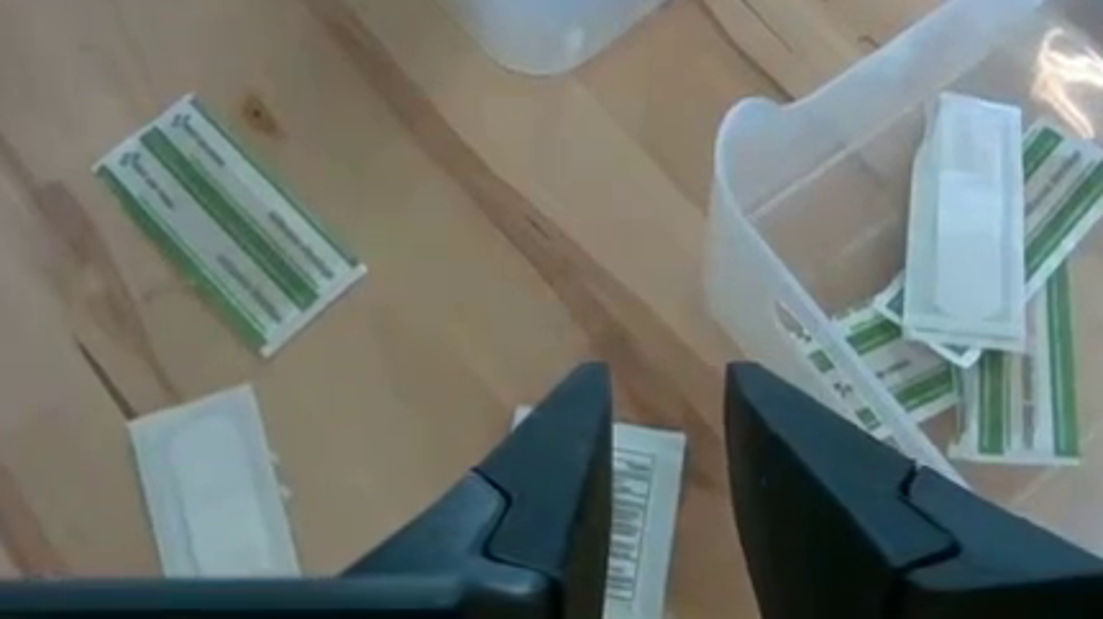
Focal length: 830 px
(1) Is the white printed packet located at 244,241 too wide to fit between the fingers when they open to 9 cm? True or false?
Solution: false
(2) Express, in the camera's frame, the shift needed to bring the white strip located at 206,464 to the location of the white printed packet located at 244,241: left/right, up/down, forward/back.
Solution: right by 0.1 cm; up by 6.4 cm; forward by 2.2 cm
